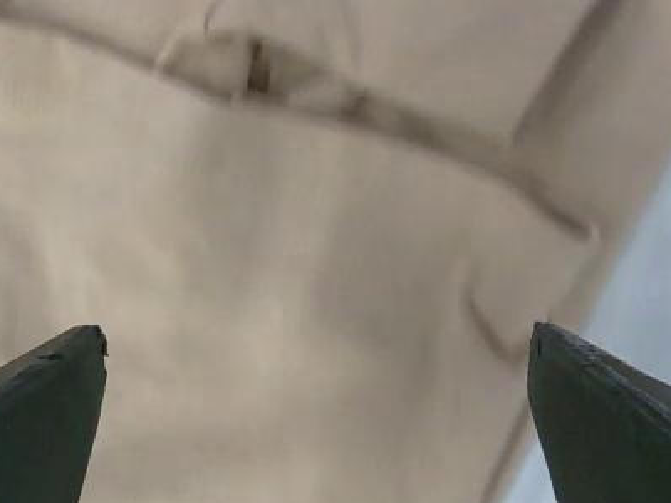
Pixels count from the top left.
Input: I want to know how far pixel (591, 326) is from the camera.
(1) 207 mm (2) 329 mm
Output: (1) 207 mm
Input: Along the camera's viewing axis, how much farther is pixel (225, 245) than pixel (655, 487)?
(1) 64 mm (2) 141 mm (3) 95 mm
Output: (2) 141 mm
Input: How far is pixel (170, 69) away from pixel (579, 173)?
(1) 134 mm (2) 67 mm
Output: (1) 134 mm
Input: How long would a straight line from pixel (376, 378) to pixel (591, 326) be?
(1) 19 mm (2) 64 mm (3) 35 mm
Output: (2) 64 mm
